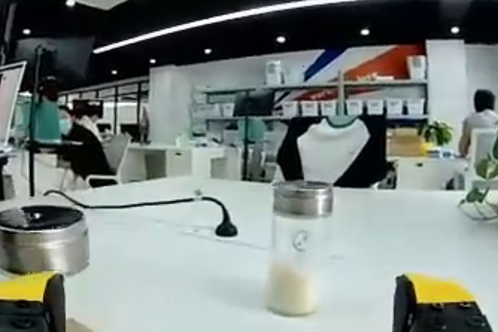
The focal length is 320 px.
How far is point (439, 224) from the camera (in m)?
0.49
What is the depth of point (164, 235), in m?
0.49
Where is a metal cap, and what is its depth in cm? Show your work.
Pixel: (307, 198)
Edges: (275, 198), (333, 198)
Apparent span = 333 - 275 = 58 px
Real span: about 4.9 cm
Depth = focal length * real span / apparent span = 320 * 4.9 / 58 = 27.0 cm
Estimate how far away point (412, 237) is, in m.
0.44
